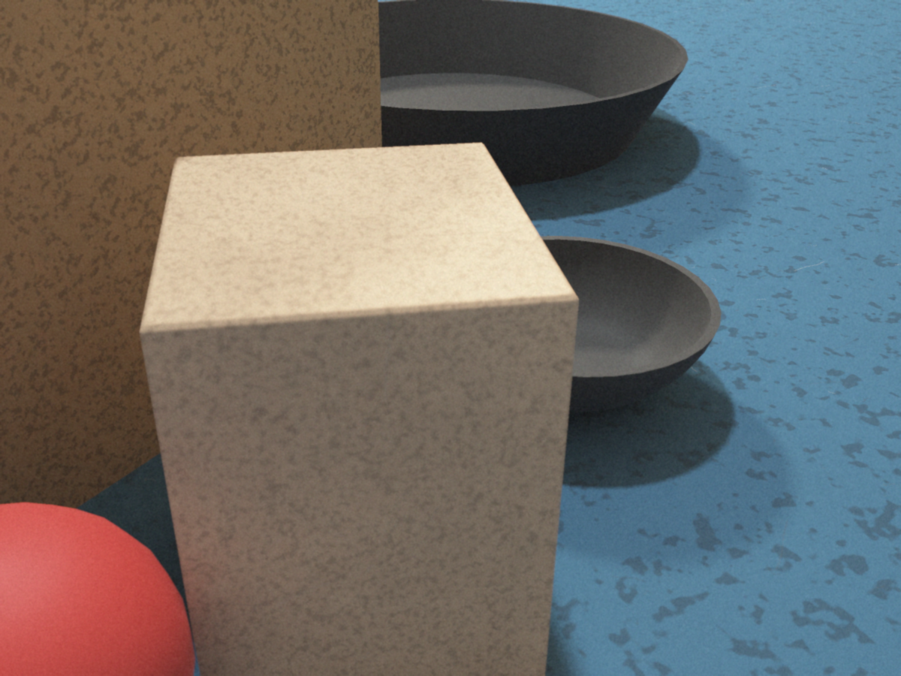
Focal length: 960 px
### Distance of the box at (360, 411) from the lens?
The camera is 0.165 m from the box at (360, 411).

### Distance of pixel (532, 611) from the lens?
The camera is 0.198 m from pixel (532, 611).

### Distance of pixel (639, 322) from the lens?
The camera is 0.328 m from pixel (639, 322).

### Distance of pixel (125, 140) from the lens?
The camera is 0.236 m from pixel (125, 140).

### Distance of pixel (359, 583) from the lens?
The camera is 0.185 m from pixel (359, 583).

